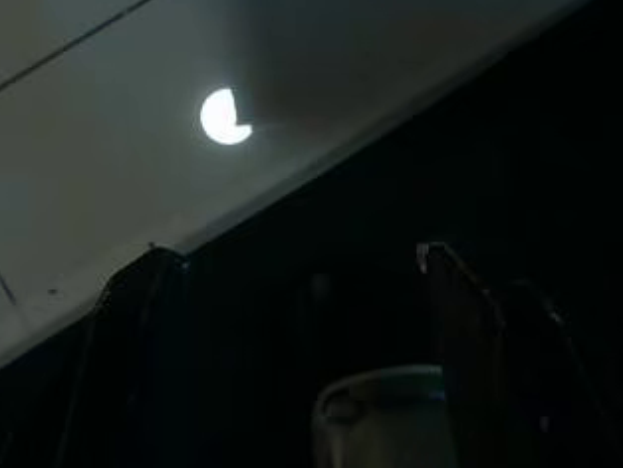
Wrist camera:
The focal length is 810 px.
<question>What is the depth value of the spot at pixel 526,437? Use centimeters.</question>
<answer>~8.0 cm</answer>
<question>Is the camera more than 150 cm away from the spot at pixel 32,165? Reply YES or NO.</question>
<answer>NO</answer>
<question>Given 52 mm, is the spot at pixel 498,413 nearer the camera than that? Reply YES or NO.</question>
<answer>NO</answer>
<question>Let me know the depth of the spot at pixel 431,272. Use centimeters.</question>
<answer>~10.9 cm</answer>
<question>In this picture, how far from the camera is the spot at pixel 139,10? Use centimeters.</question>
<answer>~68.0 cm</answer>
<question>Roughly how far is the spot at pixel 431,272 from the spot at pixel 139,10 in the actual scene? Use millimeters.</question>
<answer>~627 mm</answer>
